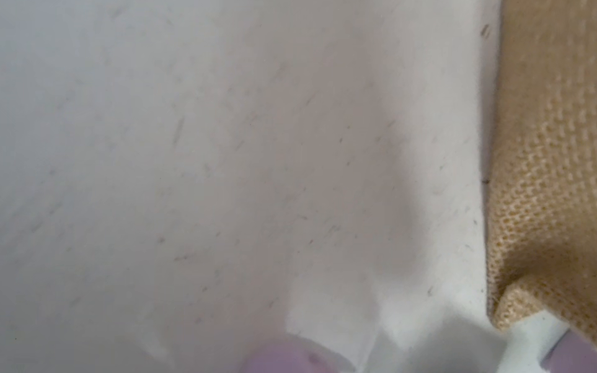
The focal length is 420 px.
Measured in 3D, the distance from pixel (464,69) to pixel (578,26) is 2.5 cm.
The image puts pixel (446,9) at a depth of 9.7 cm.
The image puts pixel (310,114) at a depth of 8.8 cm.
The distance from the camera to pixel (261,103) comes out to 8.2 cm.
